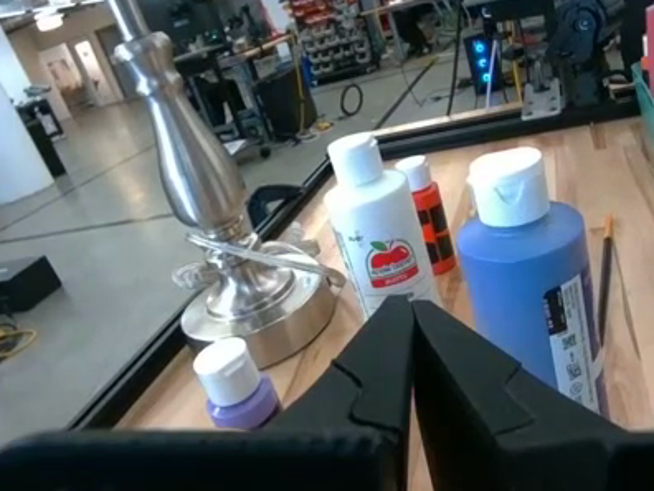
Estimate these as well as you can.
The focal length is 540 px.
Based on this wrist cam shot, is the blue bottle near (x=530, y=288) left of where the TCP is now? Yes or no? No.
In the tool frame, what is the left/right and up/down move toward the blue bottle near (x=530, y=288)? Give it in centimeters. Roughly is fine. Right by 6 cm, down by 4 cm.
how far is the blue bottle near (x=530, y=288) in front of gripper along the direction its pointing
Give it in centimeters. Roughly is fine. 9 cm.
